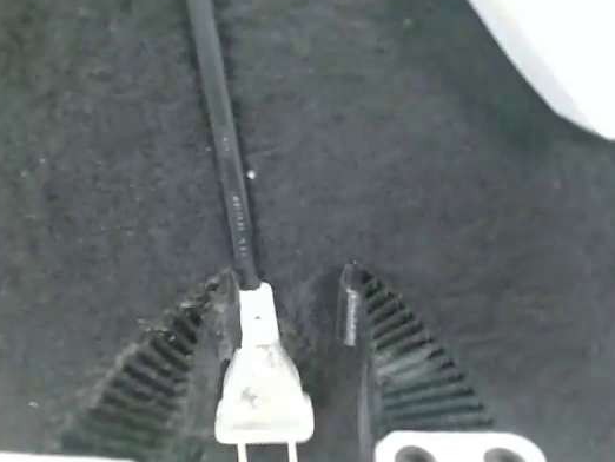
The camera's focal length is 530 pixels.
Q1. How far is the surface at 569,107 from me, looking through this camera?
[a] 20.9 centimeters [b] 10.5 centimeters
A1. b

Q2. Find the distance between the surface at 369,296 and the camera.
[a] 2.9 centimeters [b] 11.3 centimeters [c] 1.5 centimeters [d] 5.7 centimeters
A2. b

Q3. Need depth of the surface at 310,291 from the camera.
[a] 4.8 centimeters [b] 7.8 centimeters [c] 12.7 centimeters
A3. c

